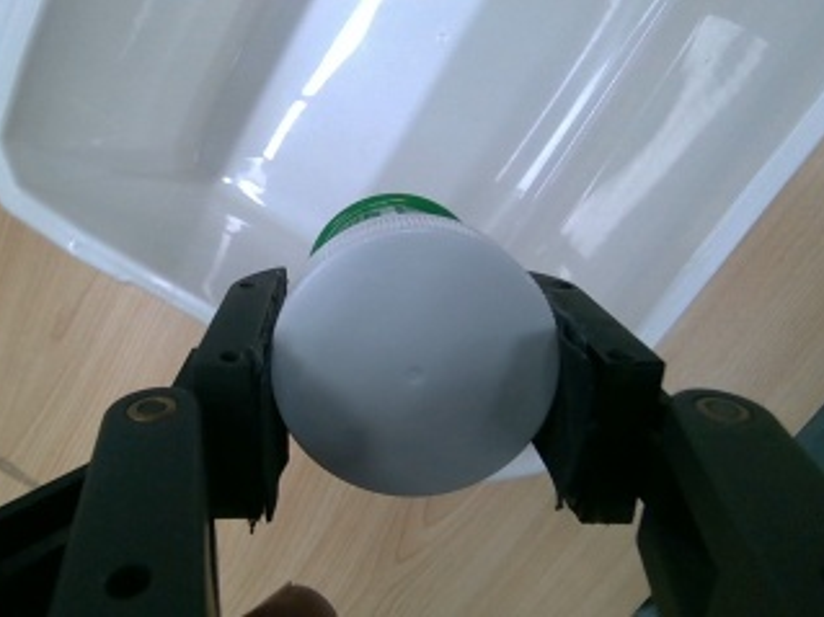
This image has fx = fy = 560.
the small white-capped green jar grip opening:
0.043 metres
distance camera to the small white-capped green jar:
0.084 metres
